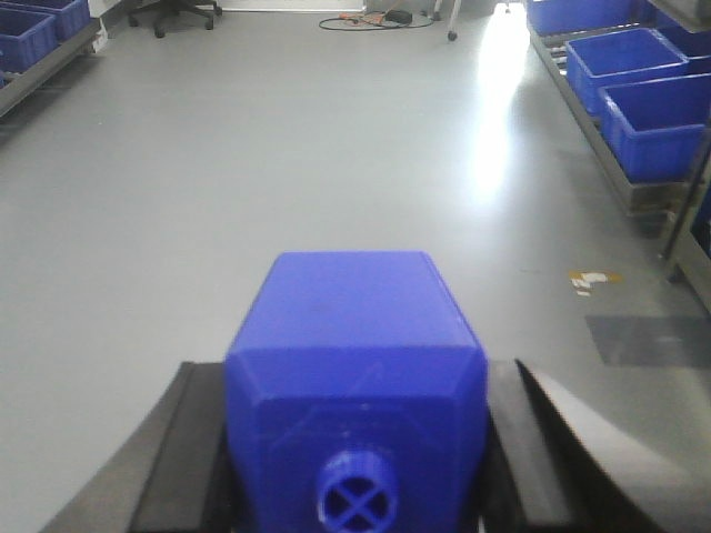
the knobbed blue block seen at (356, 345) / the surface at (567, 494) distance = 0.04 m
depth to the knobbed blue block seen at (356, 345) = 0.09 m
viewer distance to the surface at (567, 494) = 0.08 m
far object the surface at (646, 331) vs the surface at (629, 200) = the surface at (629, 200)
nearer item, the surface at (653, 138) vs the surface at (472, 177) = the surface at (653, 138)
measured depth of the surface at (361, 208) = 1.94 m
